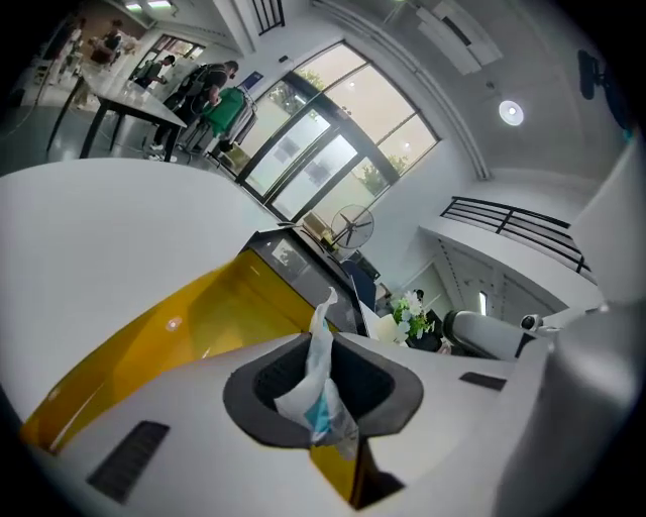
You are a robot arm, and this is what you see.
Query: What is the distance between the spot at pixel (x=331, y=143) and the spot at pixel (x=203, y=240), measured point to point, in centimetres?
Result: 356
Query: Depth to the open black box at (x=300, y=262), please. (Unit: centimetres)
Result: 25
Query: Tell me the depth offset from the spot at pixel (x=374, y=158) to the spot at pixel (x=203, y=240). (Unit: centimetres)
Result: -271
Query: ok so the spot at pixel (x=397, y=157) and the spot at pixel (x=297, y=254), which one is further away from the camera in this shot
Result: spot at pixel (x=397, y=157)
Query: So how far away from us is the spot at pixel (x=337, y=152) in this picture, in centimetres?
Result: 287
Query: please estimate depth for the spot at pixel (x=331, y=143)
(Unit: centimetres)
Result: 278
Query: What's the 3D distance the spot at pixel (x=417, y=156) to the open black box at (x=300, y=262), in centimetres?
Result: 428
